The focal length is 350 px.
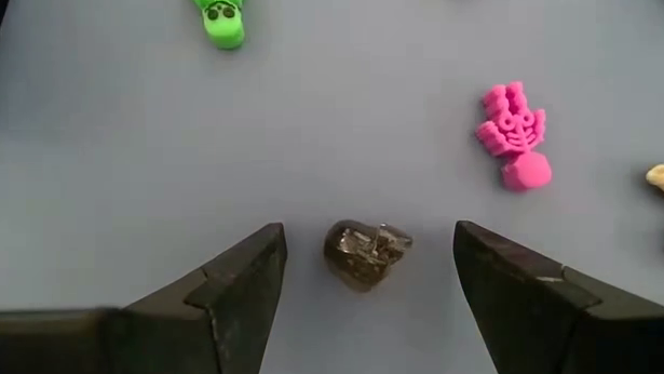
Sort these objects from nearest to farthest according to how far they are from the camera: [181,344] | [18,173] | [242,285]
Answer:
1. [181,344]
2. [242,285]
3. [18,173]

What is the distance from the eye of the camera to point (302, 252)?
0.361 feet

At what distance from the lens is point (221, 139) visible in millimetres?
112

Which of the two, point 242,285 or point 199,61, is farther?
point 199,61

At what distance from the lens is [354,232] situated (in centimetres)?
10.0

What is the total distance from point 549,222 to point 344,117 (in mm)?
76

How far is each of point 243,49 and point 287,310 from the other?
0.278 feet

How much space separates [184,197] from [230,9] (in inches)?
2.31

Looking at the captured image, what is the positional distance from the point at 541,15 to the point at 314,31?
0.266ft

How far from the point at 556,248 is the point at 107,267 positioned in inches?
5.60

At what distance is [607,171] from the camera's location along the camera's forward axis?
0.390ft

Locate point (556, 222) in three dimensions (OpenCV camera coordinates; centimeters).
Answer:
(7.5, 1.2, 11.6)

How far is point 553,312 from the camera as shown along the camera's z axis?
6.5 centimetres

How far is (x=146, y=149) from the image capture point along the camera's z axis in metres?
0.11

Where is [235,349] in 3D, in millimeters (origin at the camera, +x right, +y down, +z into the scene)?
(-19, 32, 69)

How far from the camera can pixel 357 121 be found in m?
0.12

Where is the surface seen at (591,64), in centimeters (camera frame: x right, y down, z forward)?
(9.2, -4.3, 12.2)

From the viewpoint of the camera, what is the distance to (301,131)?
11.4cm

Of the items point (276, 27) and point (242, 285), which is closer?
point (242, 285)

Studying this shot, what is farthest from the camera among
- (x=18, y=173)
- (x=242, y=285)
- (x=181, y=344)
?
(x=18, y=173)

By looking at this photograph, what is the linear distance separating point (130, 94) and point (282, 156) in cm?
5.2

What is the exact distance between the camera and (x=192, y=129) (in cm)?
11.2
